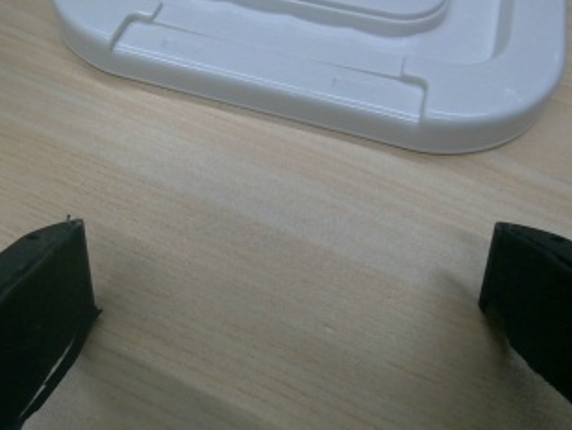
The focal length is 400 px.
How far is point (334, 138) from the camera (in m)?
0.119
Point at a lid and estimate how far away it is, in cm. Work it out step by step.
Location: (321, 49)
Edge pixels: (100, 69), (561, 69)
Apparent size = 561 - 100 = 461 px
Real size ~ 13.8 cm
Distance = focal length * real size / apparent size = 400 * 13.8 / 461 = 12.0 cm
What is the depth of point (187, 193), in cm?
11.1
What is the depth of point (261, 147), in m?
0.118
